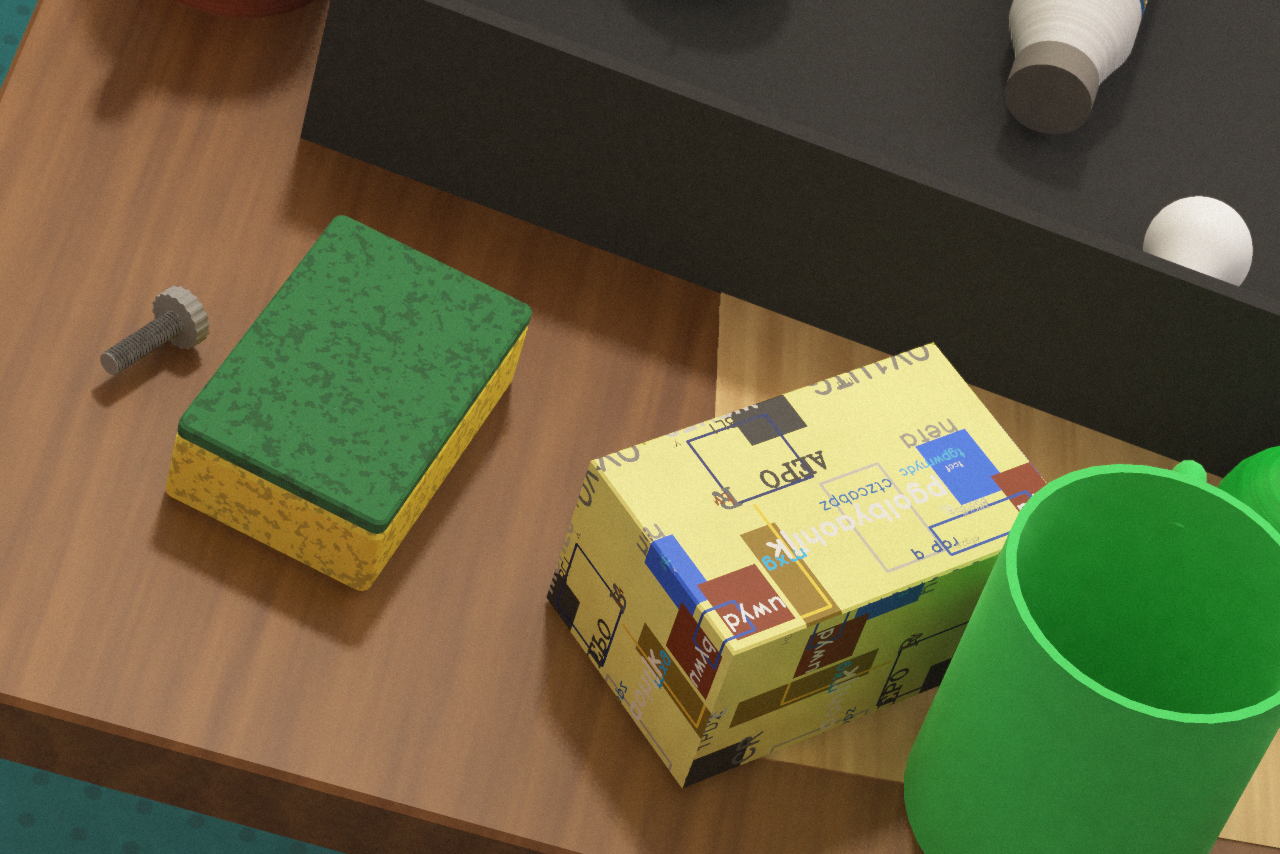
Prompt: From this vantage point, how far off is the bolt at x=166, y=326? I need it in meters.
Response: Maybe 1.214 m.

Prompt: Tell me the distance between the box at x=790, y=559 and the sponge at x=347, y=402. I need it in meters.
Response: Close to 0.144 m.

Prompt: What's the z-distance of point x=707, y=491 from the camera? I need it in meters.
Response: Close to 1.148 m.

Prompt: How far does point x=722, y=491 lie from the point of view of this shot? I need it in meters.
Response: It's about 1.149 m away.

